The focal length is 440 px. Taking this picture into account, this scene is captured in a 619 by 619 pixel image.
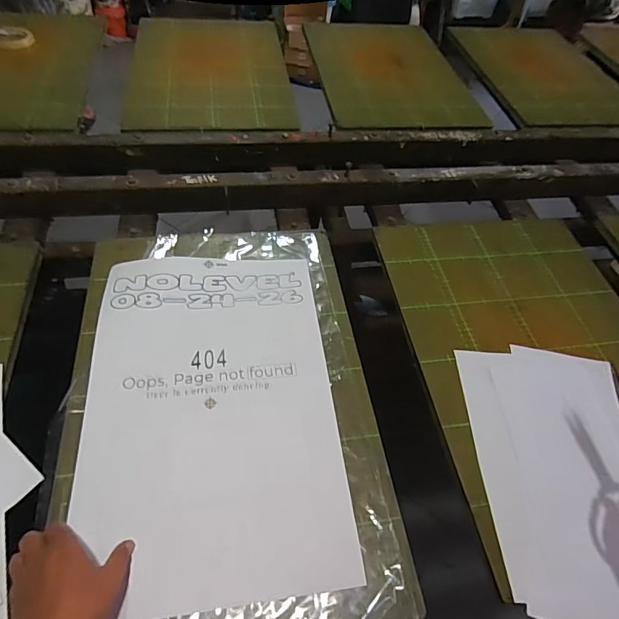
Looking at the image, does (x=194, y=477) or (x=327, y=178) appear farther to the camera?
(x=327, y=178)

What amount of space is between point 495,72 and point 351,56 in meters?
0.404

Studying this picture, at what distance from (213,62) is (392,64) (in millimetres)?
505

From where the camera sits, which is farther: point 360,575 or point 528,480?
point 528,480

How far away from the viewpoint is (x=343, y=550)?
497mm

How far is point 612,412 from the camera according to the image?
61.1 cm

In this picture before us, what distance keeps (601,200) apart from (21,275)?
3.740ft

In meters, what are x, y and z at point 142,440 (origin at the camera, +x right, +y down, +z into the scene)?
(-0.210, 0.165, 0.551)

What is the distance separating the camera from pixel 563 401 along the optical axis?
621 mm

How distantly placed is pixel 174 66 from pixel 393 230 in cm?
75.1

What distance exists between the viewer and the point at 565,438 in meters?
0.594

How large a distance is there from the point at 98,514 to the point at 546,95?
132.9 cm

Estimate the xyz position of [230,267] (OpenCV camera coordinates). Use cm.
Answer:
(-12.9, -6.8, 71.8)

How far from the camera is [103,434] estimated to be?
21.49 inches

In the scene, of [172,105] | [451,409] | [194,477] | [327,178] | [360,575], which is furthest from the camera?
[172,105]

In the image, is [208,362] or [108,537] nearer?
[108,537]

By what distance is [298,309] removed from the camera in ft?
2.265

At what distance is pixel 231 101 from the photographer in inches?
40.41

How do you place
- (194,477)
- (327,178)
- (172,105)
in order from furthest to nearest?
(172,105), (327,178), (194,477)

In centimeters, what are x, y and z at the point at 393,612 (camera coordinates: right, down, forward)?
(8.8, 31.5, 45.5)

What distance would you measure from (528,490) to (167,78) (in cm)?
113.0

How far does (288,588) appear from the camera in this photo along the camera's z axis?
1.567 ft

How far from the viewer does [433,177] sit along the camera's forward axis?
85.0 cm
